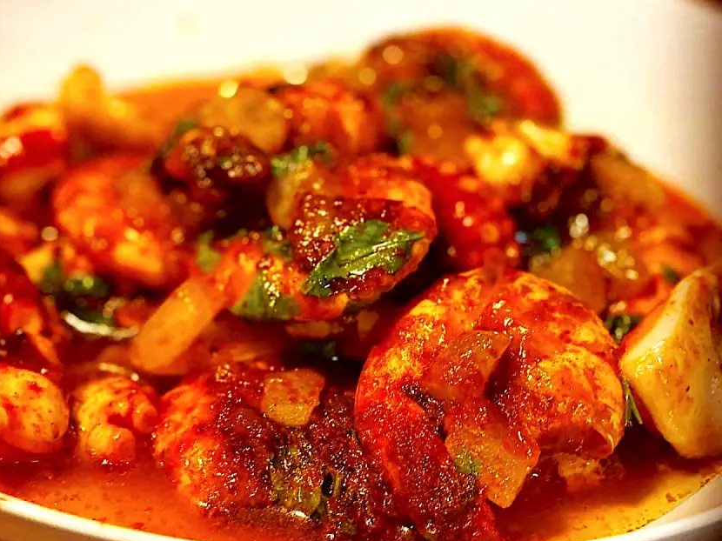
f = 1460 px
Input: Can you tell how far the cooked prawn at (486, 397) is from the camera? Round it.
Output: 25 cm
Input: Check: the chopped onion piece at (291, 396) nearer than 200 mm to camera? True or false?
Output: False
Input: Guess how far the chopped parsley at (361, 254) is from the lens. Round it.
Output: 26 cm
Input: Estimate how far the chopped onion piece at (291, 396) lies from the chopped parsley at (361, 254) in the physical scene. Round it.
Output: 3 cm
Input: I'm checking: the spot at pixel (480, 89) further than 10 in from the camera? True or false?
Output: True
